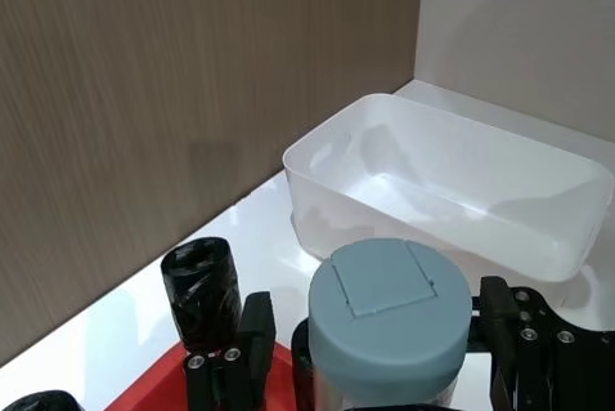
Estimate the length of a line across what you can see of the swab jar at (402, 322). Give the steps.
True size ≈ 5.1 cm
Edge pixels: (309, 331), (470, 317)
Apparent size = sqrt((470 - 309)^2 + (331 - 317)^2) = 162 px
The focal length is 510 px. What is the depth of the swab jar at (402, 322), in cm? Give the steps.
Distance from the camera = focal length * true size / apparent size = 510 * 5.1 / 162 = 16.1 cm
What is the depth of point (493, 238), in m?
0.592
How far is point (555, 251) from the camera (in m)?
0.572
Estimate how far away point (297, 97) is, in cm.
66.3
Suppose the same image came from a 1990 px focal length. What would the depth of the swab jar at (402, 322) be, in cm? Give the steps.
Distance from the camera = focal length * true size / apparent size = 1990 * 5.1 / 162 = 62.6 cm
